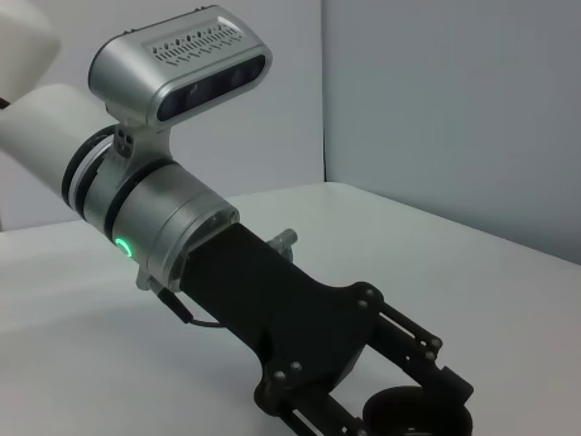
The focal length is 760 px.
Which one is more distant from the lens: the point at (321, 359) or the point at (382, 247)? Reply in plain English. The point at (382, 247), by depth.
quick check: the point at (289, 3) or the point at (377, 267) closer to cam? Reply in plain English. The point at (377, 267) sits closer.
How far would I have to move to get from the point at (377, 267) to the point at (312, 124) in a straight line? Reply in plain English. Roughly 0.349 m.
Which is farther away in this picture, the point at (283, 320) or the point at (312, 124)? Reply in plain English. It's the point at (312, 124).
Estimate how far from the lens the point at (0, 307) is. Reply in plain English. About 0.600 m from the camera.
Measure how far the point at (321, 359) and the point at (289, 3) are from each other. Reply in plain English. It comes to 0.645 m.
